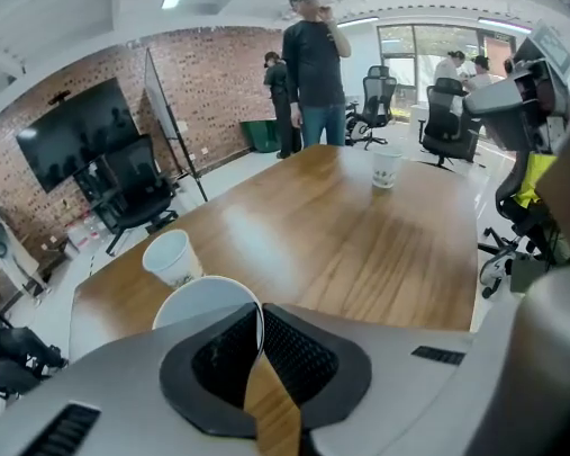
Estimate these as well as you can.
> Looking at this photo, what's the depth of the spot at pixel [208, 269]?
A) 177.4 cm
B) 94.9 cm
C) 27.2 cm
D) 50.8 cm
C)
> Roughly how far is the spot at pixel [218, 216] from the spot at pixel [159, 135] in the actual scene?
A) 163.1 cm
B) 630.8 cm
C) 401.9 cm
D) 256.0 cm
D)
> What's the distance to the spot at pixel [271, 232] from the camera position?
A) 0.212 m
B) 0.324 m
B)
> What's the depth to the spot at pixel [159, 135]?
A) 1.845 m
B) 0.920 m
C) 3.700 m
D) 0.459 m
A)
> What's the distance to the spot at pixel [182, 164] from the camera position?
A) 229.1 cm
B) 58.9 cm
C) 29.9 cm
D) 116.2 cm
A)
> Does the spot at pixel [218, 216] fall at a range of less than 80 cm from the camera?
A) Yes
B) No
A)
